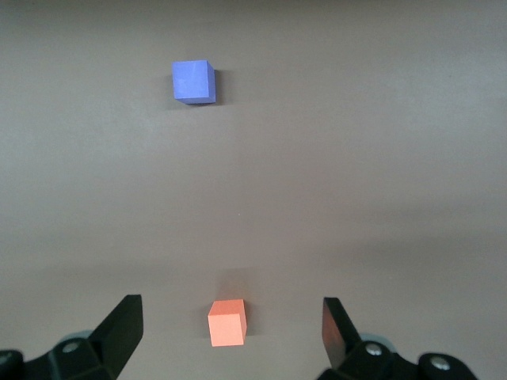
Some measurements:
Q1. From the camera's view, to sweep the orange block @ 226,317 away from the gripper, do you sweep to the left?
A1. yes

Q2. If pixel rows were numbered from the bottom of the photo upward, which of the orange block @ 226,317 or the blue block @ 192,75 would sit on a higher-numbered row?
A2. the blue block

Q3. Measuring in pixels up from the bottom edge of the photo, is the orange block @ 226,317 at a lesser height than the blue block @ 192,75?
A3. yes

